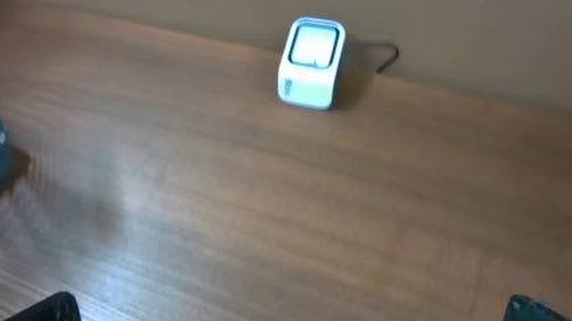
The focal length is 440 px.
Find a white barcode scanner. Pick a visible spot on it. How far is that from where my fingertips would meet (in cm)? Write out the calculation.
Where the fingertips would meet: at (290, 314), depth ≈ 9.5 cm
White barcode scanner: at (312, 57), depth ≈ 68.2 cm
Forward = object depth - fingertip depth = 68.2 - 9.5 = 58.7 cm
Right of the fingertips ≈ 3.3 cm
Down from the fingertips ≈ -18.7 cm
Straight-line distance = sqrt(forward^2 + right^2 + down^2) = sqrt(58.7^2 + 3.3^2 + (-18.7)^2) = 61.7 cm
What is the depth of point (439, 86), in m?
0.735
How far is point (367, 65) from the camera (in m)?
0.774
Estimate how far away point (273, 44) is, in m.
0.814
